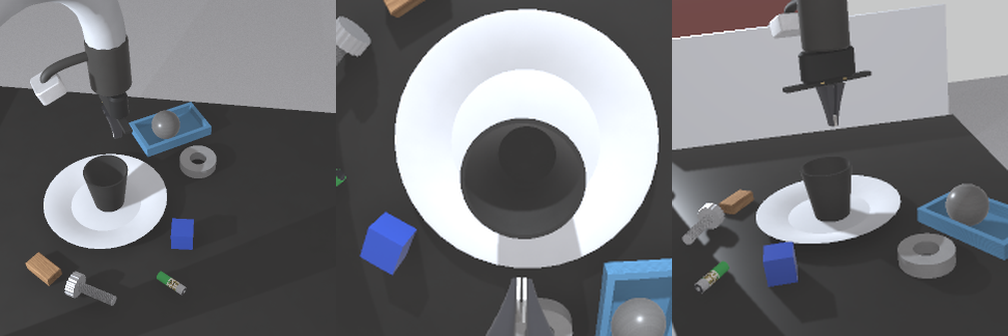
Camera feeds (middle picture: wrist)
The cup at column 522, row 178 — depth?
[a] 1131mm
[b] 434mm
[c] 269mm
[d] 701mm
[c] 269mm
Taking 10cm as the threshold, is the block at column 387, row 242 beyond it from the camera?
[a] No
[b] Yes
[b] Yes
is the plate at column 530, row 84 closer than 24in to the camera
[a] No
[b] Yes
[b] Yes
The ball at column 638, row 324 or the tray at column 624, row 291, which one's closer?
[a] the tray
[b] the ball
[b] the ball
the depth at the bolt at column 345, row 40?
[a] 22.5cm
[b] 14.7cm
[a] 22.5cm
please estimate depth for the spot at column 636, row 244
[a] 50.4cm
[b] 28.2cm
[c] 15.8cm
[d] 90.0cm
[b] 28.2cm
